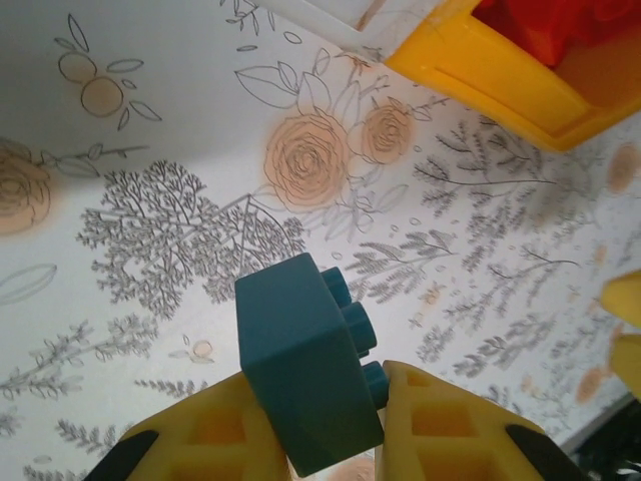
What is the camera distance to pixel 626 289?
0.664 feet

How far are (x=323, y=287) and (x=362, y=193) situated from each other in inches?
4.37

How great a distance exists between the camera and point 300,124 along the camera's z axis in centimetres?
16.0

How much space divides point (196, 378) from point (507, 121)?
0.177 metres

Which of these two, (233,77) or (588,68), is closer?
(233,77)

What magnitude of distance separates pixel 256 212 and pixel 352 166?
0.049 metres

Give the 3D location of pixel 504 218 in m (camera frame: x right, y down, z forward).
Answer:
(0.110, -0.014, 0.238)

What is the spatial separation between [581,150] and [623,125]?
0.161 feet

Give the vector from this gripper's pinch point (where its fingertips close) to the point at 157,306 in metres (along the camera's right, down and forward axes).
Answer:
(-0.066, -0.009, 0.057)

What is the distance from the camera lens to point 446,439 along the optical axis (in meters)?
0.060

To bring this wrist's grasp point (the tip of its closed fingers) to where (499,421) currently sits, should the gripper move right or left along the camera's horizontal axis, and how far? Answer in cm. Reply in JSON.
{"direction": "right", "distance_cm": 2.8}

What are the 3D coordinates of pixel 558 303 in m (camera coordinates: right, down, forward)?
(0.178, 0.047, 0.294)

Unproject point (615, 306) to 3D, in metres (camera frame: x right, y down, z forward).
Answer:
(0.156, 0.035, 0.206)

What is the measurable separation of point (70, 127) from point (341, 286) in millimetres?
102

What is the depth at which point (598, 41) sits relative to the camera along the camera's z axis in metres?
0.176

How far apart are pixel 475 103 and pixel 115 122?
136 millimetres

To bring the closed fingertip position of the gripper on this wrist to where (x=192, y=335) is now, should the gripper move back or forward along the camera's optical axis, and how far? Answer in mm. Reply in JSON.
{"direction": "forward", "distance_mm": 67}

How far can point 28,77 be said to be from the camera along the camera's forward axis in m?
0.115

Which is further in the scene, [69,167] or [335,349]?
[69,167]

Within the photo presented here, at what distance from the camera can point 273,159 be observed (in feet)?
0.519

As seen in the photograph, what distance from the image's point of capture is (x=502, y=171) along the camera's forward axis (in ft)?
0.740

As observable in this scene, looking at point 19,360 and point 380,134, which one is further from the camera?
point 380,134

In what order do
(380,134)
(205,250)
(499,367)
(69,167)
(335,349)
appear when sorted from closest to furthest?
(335,349) < (69,167) < (205,250) < (380,134) < (499,367)

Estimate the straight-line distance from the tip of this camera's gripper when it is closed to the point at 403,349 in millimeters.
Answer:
141

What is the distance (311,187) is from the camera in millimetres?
170

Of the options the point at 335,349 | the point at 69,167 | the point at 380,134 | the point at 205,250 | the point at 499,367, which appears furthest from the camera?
the point at 499,367

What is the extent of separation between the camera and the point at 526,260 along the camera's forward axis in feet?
0.853
